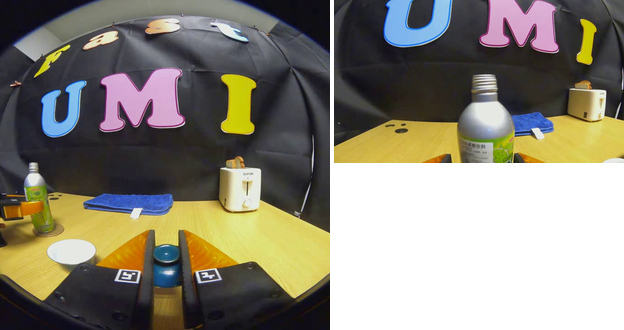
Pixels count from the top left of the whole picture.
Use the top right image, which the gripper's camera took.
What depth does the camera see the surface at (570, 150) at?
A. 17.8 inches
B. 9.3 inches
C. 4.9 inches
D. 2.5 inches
B. 9.3 inches

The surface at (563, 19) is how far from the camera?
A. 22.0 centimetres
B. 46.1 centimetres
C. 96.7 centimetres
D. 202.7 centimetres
B. 46.1 centimetres

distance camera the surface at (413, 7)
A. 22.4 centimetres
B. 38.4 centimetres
B. 38.4 centimetres

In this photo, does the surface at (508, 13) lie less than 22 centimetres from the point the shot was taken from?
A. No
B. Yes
A. No

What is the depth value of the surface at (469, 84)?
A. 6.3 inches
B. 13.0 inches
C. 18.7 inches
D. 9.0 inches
C. 18.7 inches

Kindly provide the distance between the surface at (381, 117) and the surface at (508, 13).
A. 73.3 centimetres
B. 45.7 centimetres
A. 73.3 centimetres

